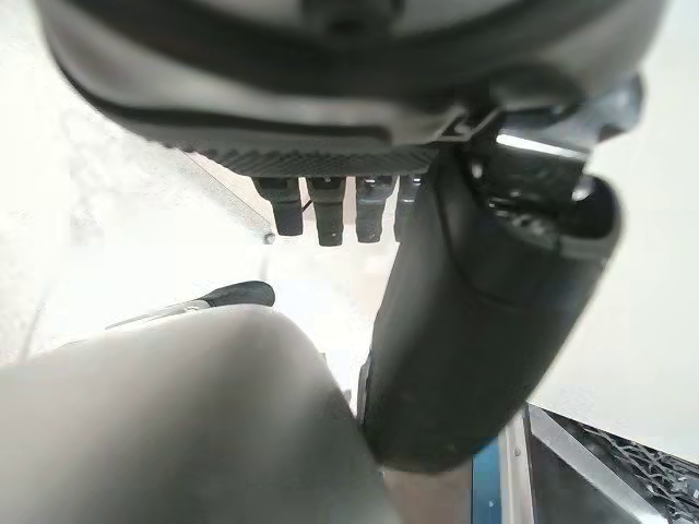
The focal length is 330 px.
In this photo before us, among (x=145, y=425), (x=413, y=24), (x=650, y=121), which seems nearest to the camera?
(x=413, y=24)

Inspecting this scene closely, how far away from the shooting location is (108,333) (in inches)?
4.80

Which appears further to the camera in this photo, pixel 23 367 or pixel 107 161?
pixel 107 161

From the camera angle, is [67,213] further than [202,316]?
Yes

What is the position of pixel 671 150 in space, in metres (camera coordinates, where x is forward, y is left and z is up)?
(0.168, -0.157, 0.065)

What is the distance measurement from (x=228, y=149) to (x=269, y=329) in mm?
64

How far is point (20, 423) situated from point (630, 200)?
0.267 metres

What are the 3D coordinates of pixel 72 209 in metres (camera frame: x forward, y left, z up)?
(0.608, 0.531, 0.124)

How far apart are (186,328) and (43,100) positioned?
0.741 m

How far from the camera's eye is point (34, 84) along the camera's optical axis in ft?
1.824

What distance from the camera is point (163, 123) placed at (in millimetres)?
59

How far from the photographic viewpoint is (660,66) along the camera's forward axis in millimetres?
162

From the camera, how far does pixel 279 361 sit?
10.3 cm

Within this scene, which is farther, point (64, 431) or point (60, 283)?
point (60, 283)

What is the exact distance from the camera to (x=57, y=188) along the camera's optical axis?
595 mm

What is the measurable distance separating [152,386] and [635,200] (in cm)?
23.7

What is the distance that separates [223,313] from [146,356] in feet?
0.086

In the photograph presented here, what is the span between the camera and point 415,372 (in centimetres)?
6.4

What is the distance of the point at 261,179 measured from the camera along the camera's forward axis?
100mm

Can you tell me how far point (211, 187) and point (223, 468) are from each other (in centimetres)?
66.7

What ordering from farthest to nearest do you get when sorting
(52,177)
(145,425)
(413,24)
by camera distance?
(52,177), (145,425), (413,24)

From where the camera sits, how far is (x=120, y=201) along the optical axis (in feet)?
2.036

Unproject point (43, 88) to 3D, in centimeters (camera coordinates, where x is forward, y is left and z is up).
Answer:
(56.0, 54.8, 32.2)
